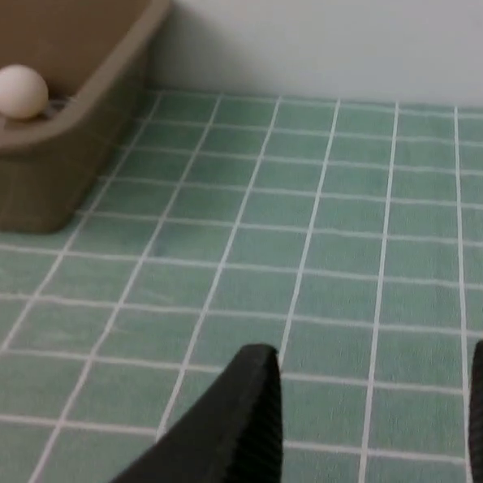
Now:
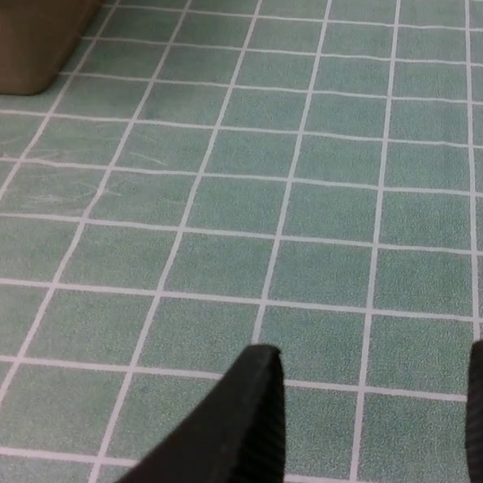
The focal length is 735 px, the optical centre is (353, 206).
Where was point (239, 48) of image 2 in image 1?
[245, 188]
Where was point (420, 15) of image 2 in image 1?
[414, 158]
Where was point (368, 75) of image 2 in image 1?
[364, 214]
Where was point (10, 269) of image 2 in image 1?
[18, 407]
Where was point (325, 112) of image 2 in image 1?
[324, 250]
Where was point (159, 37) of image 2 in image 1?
[170, 178]
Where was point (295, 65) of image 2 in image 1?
[296, 205]
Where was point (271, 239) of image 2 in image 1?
hidden
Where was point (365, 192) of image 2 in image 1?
[361, 330]
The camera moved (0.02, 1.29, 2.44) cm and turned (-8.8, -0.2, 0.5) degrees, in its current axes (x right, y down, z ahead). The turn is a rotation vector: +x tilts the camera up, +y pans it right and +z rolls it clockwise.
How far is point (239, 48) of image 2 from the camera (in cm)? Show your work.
Match in image 1: (245, 188)
Lens distortion: small
Without the rotation = (245, 188) rotated by (8.8, 0.2, -0.5) degrees = (245, 75)
Parallax in y = 75 − 48 = 27 px
Pixels from centre = 75 − 206 = -131 px
Depth = (focal length × move down − pixels from centre × move ahead) / parallax = (735 × 1.29 − (-131) × 2.44) / 27 = (948.15 − (-319.64)) / 27 = 1267.79 / 27 = 47.0 cm
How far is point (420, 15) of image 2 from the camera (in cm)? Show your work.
Match in image 1: (414, 158)
Lens distortion: small
Without the rotation = (414, 158) rotated by (8.8, 0.2, -0.5) degrees = (417, 42)
Parallax in y = 42 − 15 = 27 px
Pixels from centre = 42 − 206 = -164 px
Depth = (focal length × move down − pixels from centre × move ahead) / parallax = (735 × 1.29 − (-164) × 2.44) / 27 = (948.15 − (-400.16)) / 27 = 1348.31 / 27 = 49.9 cm
